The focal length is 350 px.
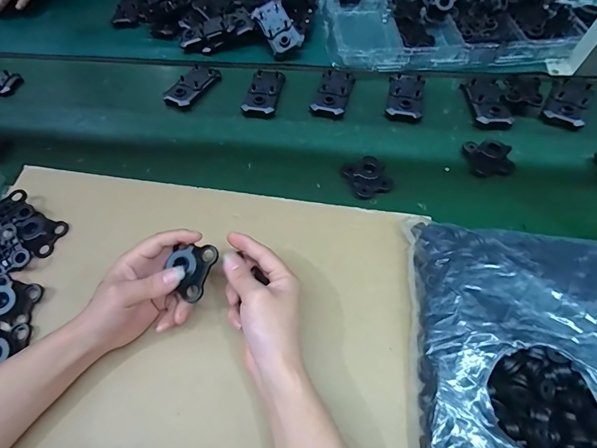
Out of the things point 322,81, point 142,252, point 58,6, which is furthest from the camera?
point 58,6

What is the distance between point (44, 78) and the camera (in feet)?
2.002

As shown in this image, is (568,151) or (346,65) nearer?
(568,151)

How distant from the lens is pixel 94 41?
0.709m

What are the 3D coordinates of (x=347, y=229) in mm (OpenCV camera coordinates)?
(58, 6, 433)

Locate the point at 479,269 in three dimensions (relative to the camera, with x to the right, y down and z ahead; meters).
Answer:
(0.169, 0.043, 0.353)

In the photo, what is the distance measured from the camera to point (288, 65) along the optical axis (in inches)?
24.53

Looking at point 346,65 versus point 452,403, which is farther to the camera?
point 346,65

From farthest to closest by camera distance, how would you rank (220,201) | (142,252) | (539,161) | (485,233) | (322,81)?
(322,81) → (539,161) → (220,201) → (485,233) → (142,252)

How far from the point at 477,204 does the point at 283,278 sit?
30.1 cm

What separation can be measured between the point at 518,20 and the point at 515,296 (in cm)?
55.6

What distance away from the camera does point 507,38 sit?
24.28 inches

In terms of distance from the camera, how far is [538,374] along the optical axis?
337mm

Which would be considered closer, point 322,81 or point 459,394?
point 459,394

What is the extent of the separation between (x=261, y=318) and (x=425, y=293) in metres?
0.174

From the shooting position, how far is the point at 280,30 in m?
0.621

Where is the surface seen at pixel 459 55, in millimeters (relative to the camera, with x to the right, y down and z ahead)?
(261, -277, 610)

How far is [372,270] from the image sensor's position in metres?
0.410

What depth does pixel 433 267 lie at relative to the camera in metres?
0.373

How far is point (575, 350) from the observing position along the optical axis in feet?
1.038

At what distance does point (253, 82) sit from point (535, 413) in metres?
0.550

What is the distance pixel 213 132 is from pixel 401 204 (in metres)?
0.297

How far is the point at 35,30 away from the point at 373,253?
0.841 m
